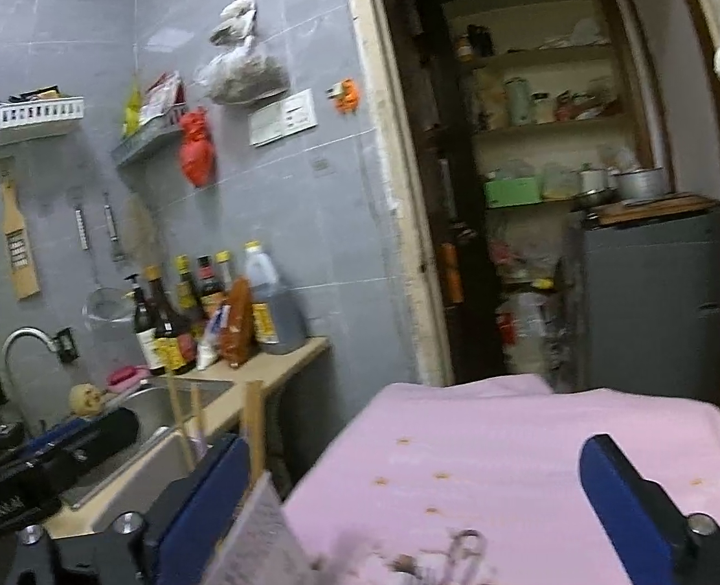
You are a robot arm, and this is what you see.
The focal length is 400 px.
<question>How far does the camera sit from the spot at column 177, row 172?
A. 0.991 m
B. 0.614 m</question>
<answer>A</answer>
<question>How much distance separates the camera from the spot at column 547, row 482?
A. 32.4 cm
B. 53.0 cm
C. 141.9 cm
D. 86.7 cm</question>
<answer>A</answer>
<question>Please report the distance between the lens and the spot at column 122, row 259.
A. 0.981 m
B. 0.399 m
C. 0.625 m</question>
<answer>A</answer>
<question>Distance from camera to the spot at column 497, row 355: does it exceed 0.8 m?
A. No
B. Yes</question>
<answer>B</answer>
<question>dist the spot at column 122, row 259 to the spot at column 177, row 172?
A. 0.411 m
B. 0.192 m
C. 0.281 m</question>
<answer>C</answer>
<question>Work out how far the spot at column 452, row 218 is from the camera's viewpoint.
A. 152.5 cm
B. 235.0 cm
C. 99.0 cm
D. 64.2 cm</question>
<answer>A</answer>
